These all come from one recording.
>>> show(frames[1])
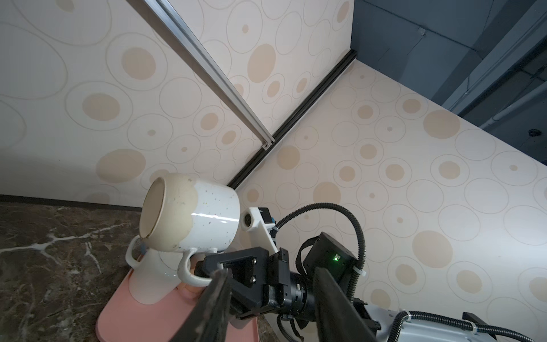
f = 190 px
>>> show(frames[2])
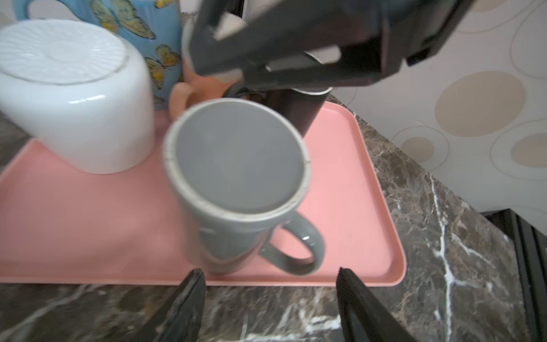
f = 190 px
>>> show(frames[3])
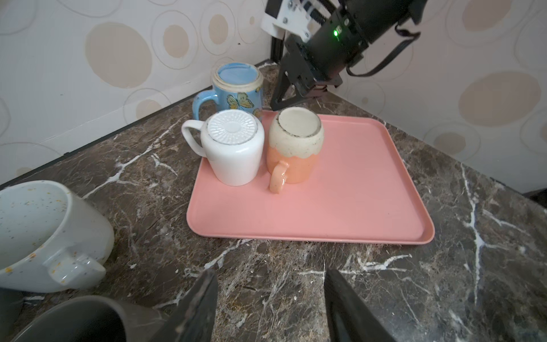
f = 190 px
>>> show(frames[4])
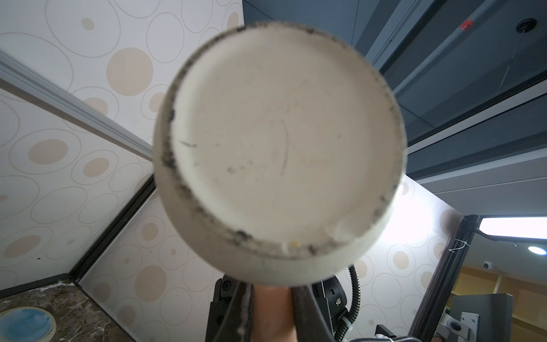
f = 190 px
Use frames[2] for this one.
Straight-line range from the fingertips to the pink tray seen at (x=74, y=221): 171mm.
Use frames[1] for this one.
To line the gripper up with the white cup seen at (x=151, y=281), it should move 227mm left and 253mm down.
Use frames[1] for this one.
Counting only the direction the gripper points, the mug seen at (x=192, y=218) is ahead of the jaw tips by 105mm.
